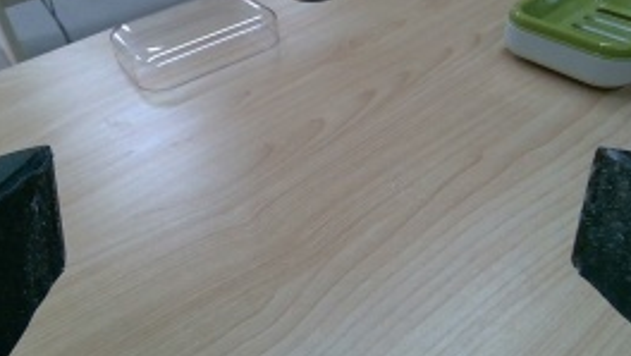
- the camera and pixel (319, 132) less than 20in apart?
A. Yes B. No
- A.
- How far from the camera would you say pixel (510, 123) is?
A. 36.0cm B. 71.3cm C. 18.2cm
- A.
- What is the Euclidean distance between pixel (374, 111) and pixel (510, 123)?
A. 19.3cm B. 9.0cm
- B.
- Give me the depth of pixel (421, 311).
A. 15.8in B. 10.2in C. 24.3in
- B.
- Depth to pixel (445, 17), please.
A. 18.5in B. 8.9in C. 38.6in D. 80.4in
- A.
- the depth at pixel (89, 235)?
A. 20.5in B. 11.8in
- B.
